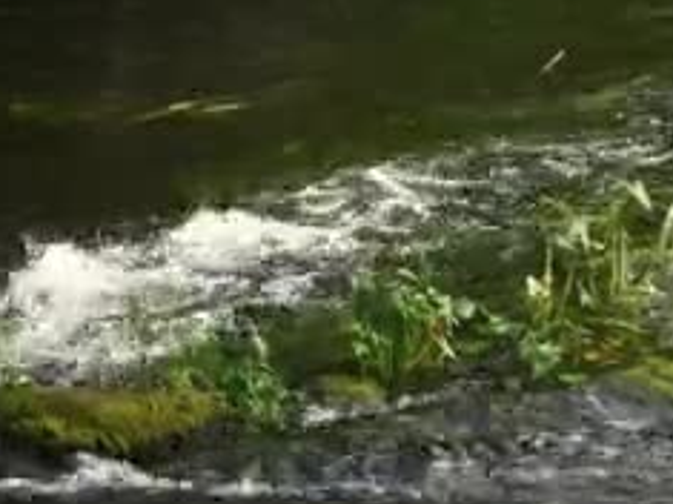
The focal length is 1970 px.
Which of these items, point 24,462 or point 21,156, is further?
point 21,156

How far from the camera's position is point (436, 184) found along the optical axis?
1059cm

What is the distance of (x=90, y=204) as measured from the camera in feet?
35.3

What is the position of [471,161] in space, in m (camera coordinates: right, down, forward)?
(0.75, -0.50, 11.00)

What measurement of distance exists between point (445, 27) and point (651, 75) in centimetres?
221

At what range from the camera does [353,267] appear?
30.7 feet

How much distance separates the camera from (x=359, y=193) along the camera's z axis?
34.6 feet

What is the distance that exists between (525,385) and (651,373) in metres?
0.51

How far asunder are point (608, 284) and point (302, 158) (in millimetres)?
3108

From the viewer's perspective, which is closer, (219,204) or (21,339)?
(21,339)

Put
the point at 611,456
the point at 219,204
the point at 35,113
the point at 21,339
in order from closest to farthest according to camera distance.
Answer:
the point at 611,456 → the point at 21,339 → the point at 219,204 → the point at 35,113

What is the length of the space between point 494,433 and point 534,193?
303 cm

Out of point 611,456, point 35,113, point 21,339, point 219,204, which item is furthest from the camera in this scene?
point 35,113

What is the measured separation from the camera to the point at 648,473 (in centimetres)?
705

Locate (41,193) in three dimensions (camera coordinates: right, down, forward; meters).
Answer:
(-1.60, -0.32, 11.00)

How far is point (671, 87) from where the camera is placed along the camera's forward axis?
12242 mm

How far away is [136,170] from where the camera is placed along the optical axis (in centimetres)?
1138

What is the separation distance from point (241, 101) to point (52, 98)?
1.27 m

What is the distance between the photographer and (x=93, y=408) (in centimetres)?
765

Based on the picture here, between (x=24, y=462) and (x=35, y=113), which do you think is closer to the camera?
(x=24, y=462)

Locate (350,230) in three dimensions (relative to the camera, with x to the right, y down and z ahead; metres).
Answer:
(0.07, -0.11, 9.94)

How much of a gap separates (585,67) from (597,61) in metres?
0.15

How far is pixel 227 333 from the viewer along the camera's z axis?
28.0 feet
